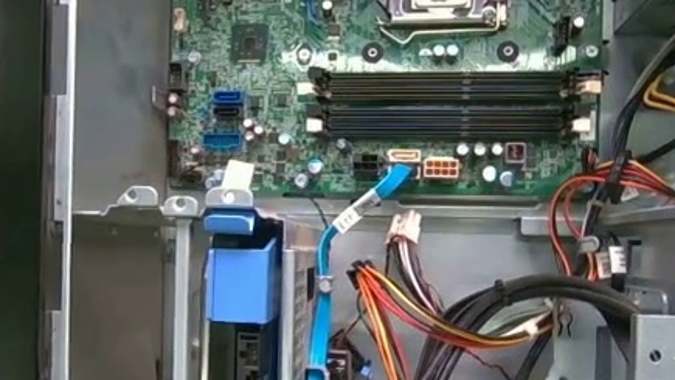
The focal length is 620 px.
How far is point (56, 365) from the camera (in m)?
0.220
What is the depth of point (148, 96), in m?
0.347
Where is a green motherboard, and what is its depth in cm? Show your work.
Location: (373, 19)
Edges: (173, 34), (602, 34)
Apparent size = 602 − 173 = 429 px
Physical size ≈ 24.6 cm
Distance = focal length × physical size ÷ apparent size = 620 × 24.6 ÷ 429 = 35.6 cm
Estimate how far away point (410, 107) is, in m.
0.345
